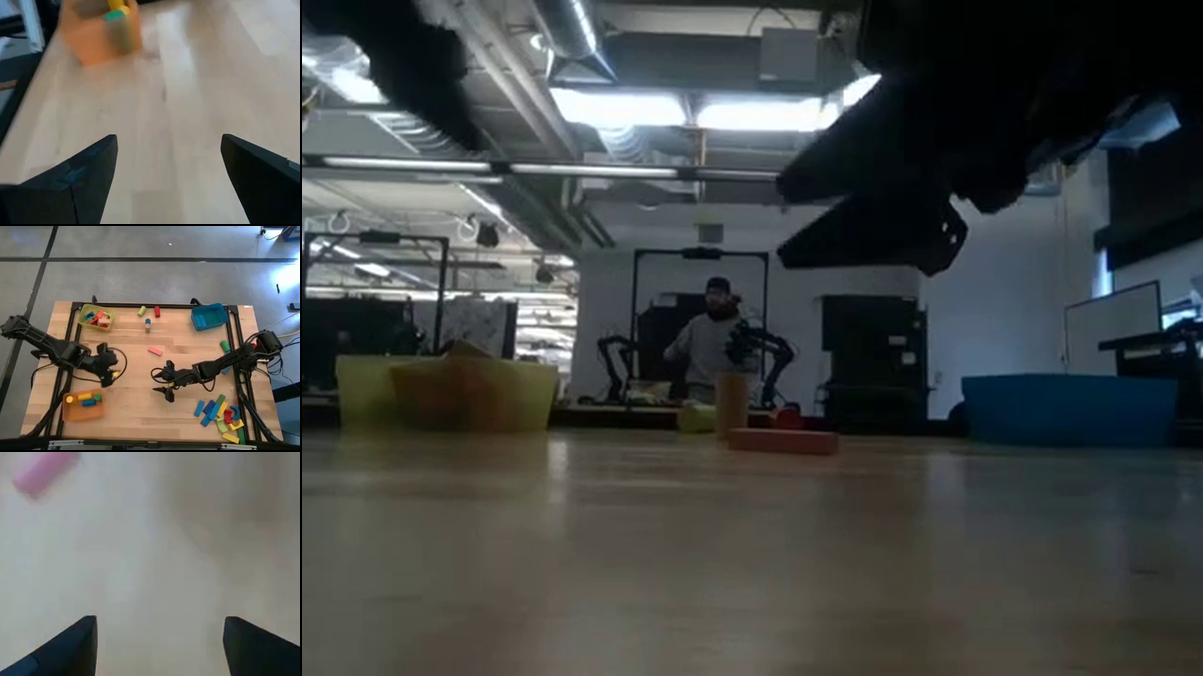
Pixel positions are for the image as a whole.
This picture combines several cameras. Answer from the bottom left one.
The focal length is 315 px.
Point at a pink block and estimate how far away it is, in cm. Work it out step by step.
Pixel: (44, 464)
Edges: (38, 456), (57, 476)
Apparent span = √((57 - 38)² + (476 - 456)²) = 28 px
Real span ≈ 2.7 cm
Depth = focal length · real span / apparent span = 315 · 2.7 / 28 = 30.4 cm
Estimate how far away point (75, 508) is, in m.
0.312
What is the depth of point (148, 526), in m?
0.304
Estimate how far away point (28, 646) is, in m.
0.272
